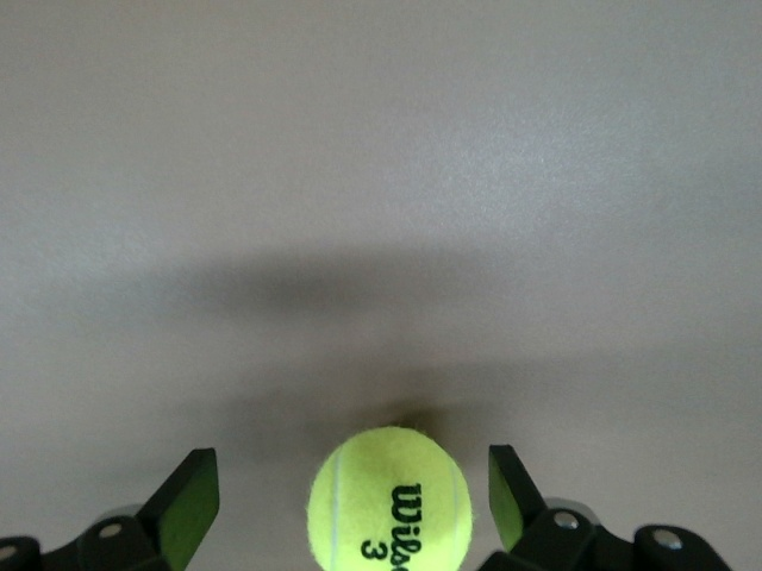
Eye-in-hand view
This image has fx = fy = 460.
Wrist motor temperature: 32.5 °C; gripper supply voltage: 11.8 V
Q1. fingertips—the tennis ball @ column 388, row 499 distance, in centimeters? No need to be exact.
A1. approx. 2 cm

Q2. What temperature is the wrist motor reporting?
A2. The wrist motor is reporting 32.5 °C.

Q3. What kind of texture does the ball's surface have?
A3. Fuzzy, like felt

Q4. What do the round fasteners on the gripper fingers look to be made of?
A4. Metal

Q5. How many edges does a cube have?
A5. A cube has 12 edges.

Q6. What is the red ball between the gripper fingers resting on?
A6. The ball is yellow-green, on a plain grey surface.

